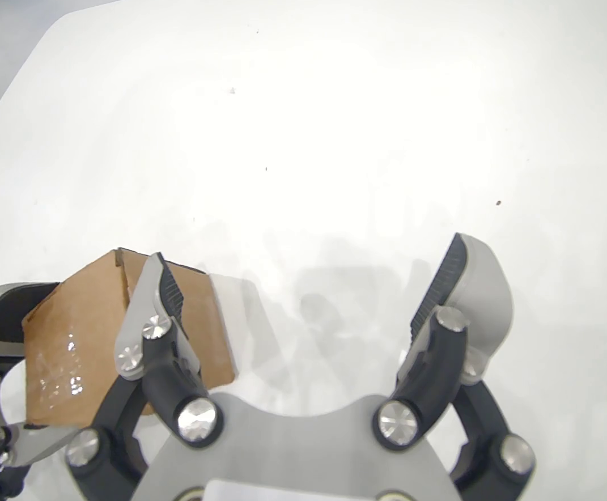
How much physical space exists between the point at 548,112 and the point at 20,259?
51.6 centimetres

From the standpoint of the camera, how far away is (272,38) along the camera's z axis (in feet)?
0.884

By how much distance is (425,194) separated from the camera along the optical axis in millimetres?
190

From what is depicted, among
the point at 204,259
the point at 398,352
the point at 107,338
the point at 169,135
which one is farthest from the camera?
the point at 169,135

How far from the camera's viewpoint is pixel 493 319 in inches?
3.22

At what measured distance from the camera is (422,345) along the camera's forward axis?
82 mm

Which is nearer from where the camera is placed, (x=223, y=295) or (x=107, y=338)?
(x=107, y=338)

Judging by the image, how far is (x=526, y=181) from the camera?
176 millimetres

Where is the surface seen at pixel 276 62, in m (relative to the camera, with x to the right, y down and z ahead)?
(-0.025, -0.187, 0.259)

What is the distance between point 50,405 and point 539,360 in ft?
0.848

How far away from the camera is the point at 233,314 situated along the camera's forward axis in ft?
0.664

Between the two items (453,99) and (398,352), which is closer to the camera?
(398,352)

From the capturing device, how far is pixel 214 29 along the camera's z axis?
299 mm

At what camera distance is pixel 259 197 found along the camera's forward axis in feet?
0.729

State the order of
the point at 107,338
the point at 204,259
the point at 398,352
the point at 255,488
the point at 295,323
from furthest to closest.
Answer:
the point at 204,259
the point at 295,323
the point at 398,352
the point at 107,338
the point at 255,488

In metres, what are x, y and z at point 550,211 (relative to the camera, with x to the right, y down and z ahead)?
(0.153, -0.024, 0.168)

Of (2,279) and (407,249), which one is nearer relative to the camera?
(407,249)

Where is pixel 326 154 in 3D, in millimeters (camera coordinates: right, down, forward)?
(20, -77, 217)

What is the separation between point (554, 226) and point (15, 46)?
3.827 m

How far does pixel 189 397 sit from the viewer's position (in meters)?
0.064

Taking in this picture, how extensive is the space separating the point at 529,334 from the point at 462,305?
112mm

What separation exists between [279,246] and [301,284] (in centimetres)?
3.4

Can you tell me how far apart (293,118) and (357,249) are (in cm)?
13.2
